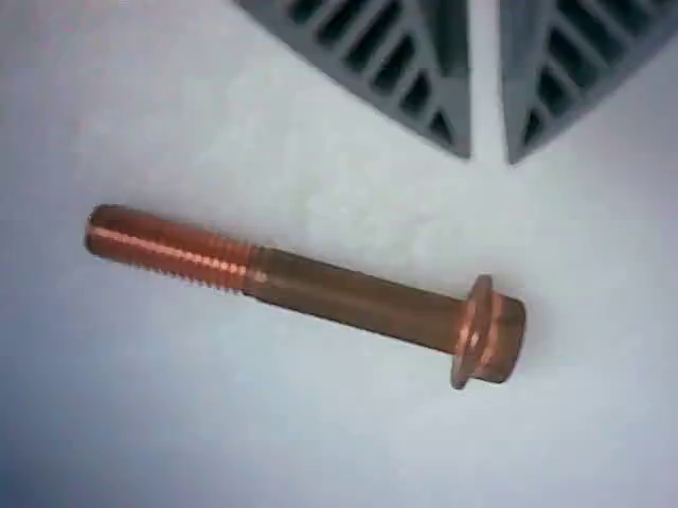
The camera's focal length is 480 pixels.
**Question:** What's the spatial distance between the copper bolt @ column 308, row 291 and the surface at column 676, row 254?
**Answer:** 14.9 cm.

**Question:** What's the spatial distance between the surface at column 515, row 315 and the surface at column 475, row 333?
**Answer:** 1.8 cm.

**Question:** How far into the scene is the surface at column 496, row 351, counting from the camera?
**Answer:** 16.4 cm.

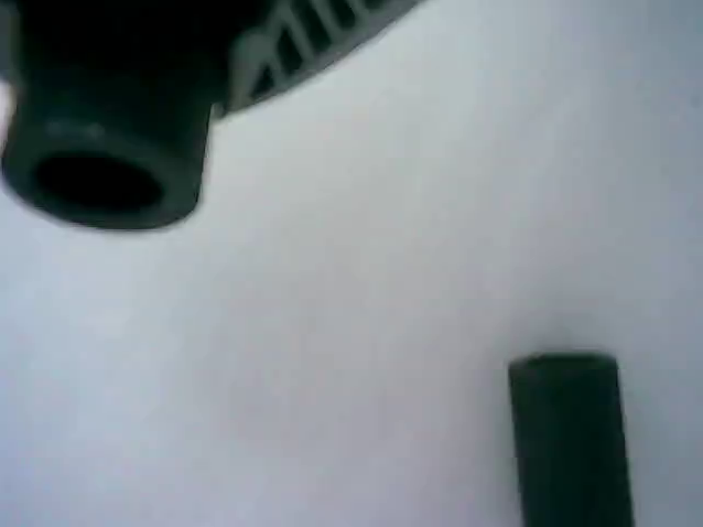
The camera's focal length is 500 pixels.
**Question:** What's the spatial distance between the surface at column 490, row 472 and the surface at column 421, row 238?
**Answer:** 10.2 cm.

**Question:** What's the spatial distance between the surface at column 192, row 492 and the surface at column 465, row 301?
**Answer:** 13.4 cm.

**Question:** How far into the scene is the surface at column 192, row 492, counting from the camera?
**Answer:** 19.4 cm.

